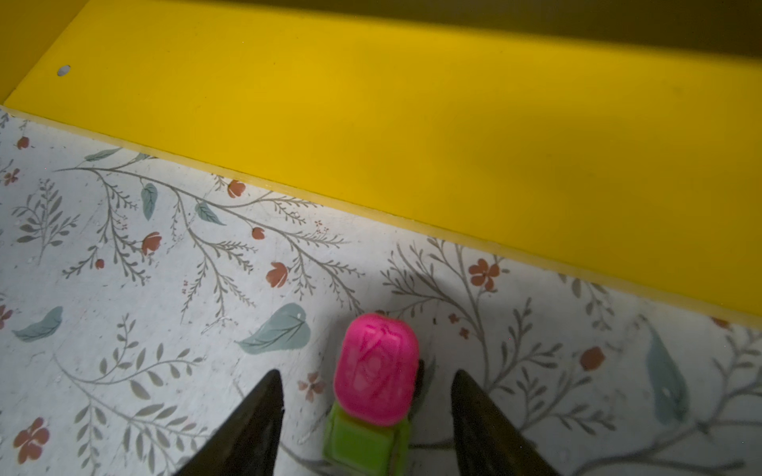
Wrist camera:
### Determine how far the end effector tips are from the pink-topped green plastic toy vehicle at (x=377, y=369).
That's about 12 millimeters.

